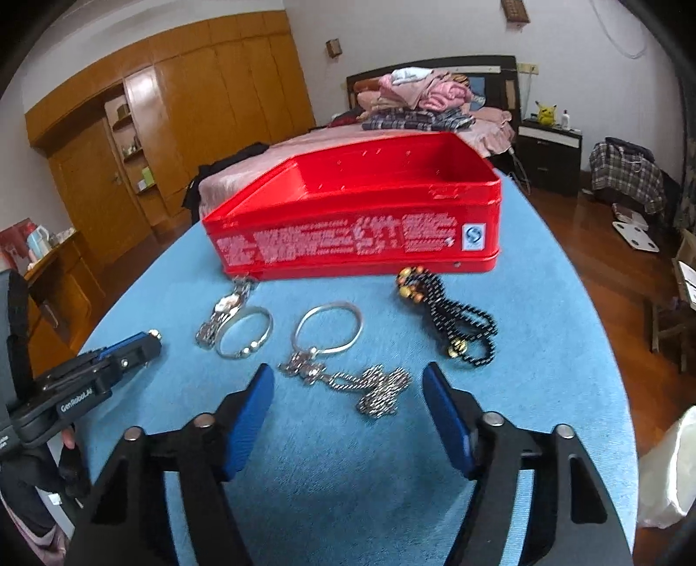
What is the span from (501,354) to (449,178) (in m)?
0.274

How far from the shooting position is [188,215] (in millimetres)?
2620

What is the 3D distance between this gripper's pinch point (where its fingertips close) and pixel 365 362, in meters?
0.018

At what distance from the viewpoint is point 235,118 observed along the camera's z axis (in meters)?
2.474

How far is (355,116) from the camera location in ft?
6.827

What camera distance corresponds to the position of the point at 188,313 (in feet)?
0.729

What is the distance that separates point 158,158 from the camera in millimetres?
2081

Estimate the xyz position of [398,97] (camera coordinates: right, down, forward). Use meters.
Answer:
(0.256, -1.018, 1.072)

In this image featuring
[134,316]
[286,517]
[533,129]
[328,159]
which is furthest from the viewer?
[533,129]

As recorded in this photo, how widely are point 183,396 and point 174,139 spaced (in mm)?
3221

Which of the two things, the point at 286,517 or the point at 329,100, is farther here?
the point at 329,100

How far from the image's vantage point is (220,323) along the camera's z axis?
19.1cm

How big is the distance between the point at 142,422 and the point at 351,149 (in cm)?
39.0

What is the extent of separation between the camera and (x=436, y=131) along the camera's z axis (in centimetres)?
106.9

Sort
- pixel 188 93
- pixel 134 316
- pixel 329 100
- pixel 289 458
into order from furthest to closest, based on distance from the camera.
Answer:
pixel 329 100, pixel 188 93, pixel 134 316, pixel 289 458

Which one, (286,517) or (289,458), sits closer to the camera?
(286,517)

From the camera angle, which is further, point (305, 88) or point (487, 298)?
point (305, 88)

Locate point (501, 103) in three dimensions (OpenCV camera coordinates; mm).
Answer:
(1198, -1504, 1414)

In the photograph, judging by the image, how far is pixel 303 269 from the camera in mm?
211

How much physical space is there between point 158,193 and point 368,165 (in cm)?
319.5

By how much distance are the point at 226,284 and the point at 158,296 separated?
0.373 feet

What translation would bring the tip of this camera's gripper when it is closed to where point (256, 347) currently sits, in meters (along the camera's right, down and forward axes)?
(-0.062, -0.003, 0.038)

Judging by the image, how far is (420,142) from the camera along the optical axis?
30.7 centimetres

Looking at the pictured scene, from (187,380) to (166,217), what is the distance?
127.45 inches

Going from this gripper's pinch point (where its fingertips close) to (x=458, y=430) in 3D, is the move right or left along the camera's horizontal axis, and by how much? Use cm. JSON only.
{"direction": "right", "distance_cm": 3.2}

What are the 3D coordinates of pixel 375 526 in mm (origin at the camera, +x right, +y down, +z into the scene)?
(11, 92, 78)

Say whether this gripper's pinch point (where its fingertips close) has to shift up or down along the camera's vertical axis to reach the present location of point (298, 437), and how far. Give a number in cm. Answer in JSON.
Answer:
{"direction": "down", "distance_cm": 3.3}
